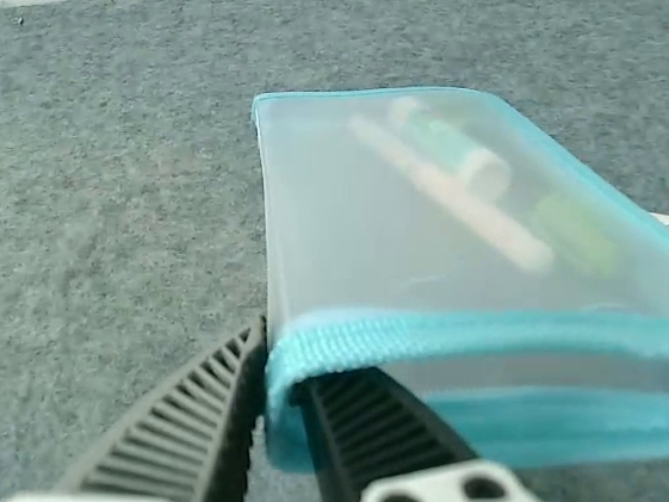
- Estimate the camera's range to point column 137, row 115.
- Estimated at 28.1 centimeters.
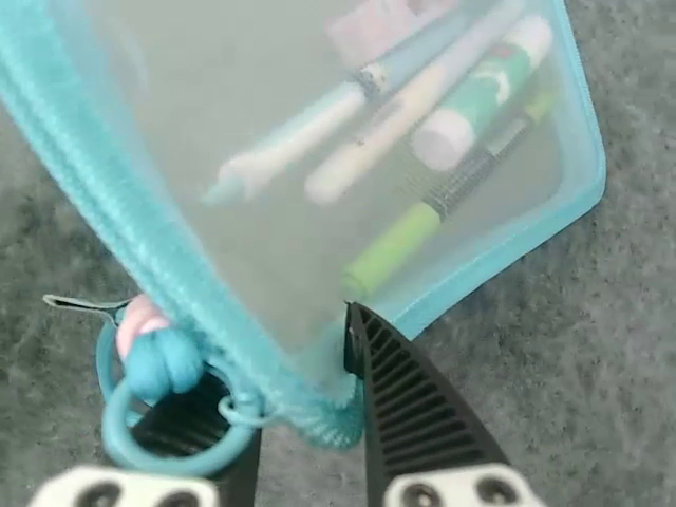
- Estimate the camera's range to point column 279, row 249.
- Estimated at 15.7 centimeters.
